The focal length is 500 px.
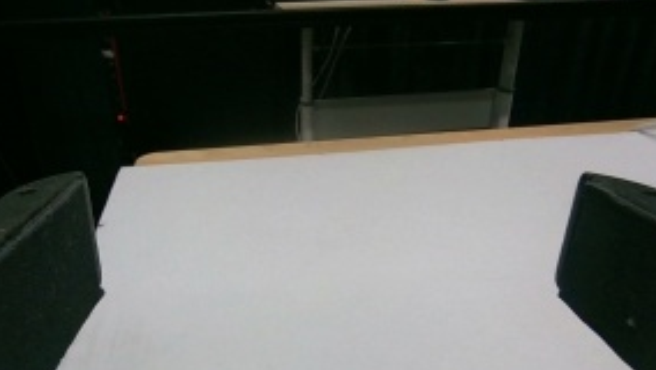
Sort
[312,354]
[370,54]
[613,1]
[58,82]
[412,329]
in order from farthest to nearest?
[370,54], [58,82], [613,1], [412,329], [312,354]

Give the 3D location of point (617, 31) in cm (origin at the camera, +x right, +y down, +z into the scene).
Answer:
(123.1, -65.2, 226.5)

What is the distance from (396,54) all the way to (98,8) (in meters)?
1.201

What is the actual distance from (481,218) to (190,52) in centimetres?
179.3

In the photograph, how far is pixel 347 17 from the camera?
1179mm

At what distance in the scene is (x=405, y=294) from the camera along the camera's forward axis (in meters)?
0.308

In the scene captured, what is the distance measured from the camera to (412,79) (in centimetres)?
214.6

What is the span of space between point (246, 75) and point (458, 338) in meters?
1.834

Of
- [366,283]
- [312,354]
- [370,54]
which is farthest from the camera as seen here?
[370,54]

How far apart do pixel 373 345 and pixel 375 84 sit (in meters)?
1.965

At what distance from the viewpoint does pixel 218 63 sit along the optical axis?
197.8 centimetres

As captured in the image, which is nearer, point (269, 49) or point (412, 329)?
point (412, 329)

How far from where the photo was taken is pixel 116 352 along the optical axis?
0.255 metres

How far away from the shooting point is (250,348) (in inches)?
10.28

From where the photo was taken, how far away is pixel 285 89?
202.4 cm

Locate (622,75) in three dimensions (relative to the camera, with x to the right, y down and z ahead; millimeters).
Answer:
(1292, -479, 2329)

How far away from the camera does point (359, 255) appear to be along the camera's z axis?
0.352 metres

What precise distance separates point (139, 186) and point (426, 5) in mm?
969

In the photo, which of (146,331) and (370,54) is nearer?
(146,331)

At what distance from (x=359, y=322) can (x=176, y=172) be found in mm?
288

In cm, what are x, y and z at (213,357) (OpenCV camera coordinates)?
(-6.0, 9.0, 25.4)

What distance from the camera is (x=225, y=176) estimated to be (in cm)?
48.4

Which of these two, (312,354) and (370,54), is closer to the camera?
(312,354)
